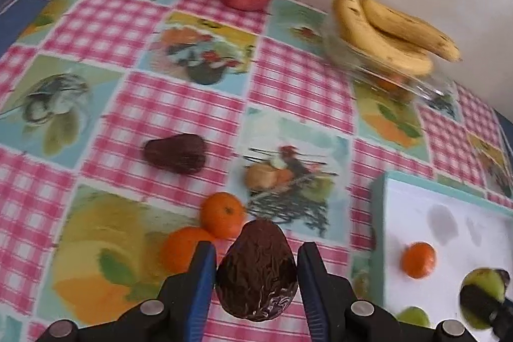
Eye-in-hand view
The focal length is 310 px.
**Looking at the picture, what's the actual width of the dark brown wrinkled fruit near (258,276)? Answer in centimeters. Digits only.**
3.2

**Of the small tan fruit near (260,175) and the dark brown wrinkled fruit near (258,276), which lies nearer to the camera?**
dark brown wrinkled fruit

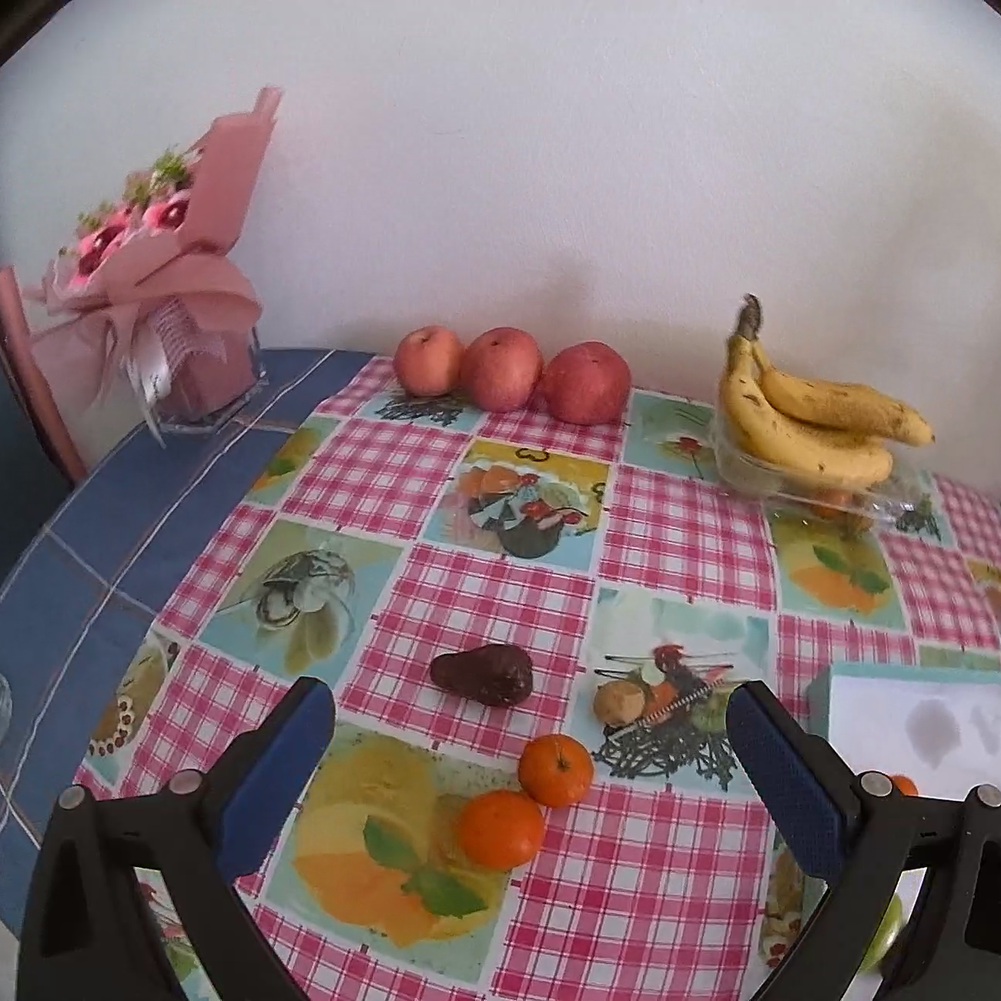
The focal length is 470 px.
**Looking at the picture, what's the actual width of the dark avocado? Answer in centimeters. Digits only.**
3.0

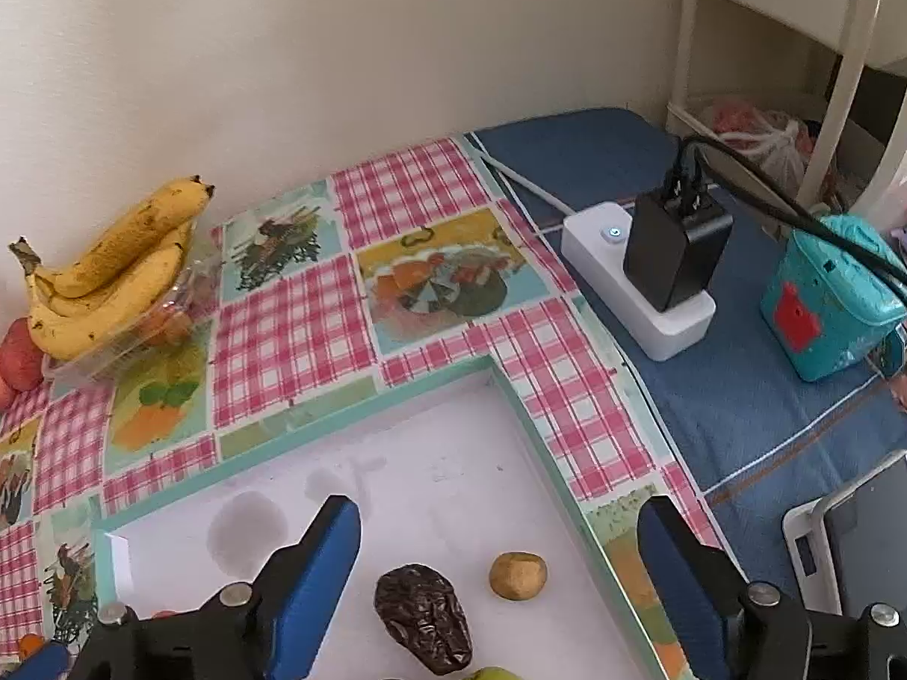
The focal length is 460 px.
**Looking at the picture, what's the actual width of the small tan round fruit? Answer in centimeters. Digits only.**
2.7

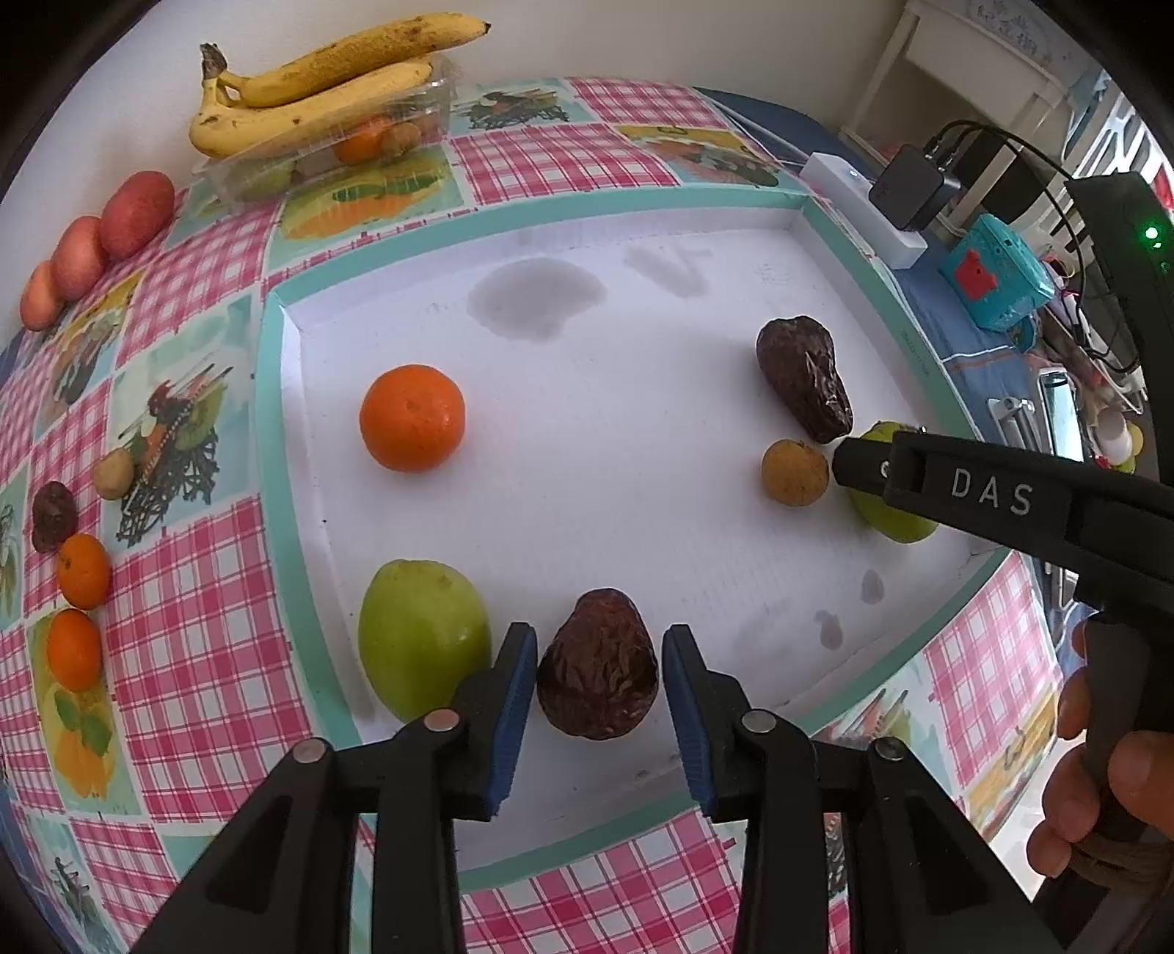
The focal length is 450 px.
**Looking at the picture, what's the actual width of the wrinkled dark fruit? Answer in centimeters. Digits only.**
3.3

